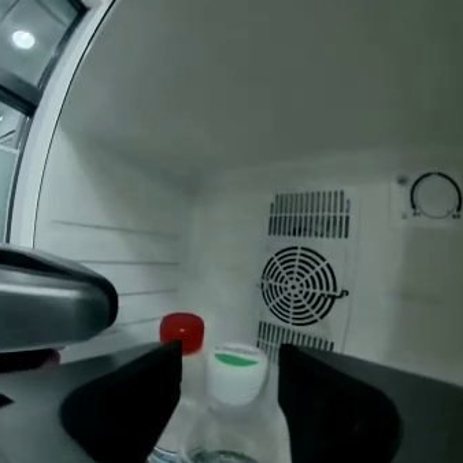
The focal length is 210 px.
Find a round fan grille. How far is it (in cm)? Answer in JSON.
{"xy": [302, 285], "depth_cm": 19.7}
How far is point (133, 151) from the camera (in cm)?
21.7
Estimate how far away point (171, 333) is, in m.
0.136
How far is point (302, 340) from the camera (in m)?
0.196
